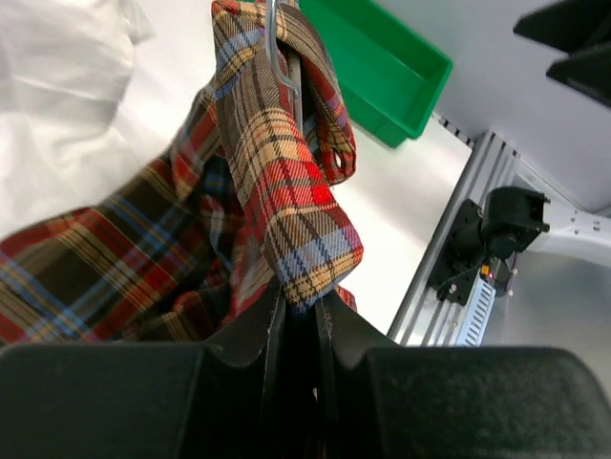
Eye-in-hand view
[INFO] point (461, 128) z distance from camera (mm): 811
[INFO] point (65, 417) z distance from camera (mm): 30
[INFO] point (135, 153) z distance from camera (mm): 492
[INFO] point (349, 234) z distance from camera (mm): 118
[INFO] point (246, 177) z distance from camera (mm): 132
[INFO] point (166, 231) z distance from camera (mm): 409
